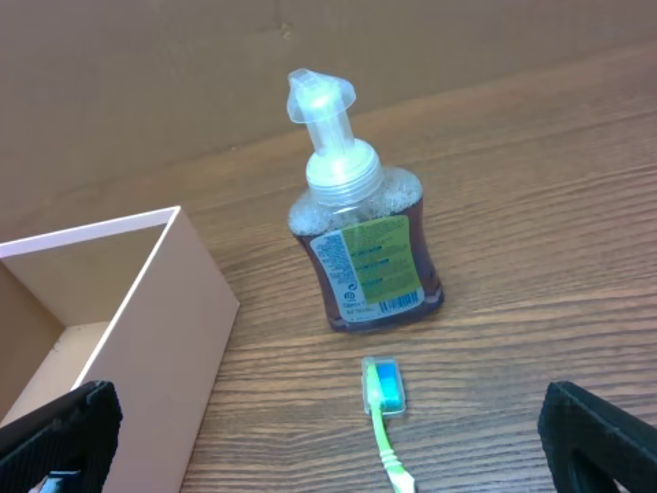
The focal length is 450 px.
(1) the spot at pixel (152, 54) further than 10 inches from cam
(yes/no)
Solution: yes
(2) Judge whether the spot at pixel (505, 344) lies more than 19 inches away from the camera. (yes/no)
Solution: no
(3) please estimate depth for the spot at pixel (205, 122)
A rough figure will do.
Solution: 24 inches
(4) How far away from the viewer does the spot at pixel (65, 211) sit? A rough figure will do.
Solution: 25 inches
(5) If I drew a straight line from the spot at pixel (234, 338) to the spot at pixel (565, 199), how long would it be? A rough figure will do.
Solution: 11 inches
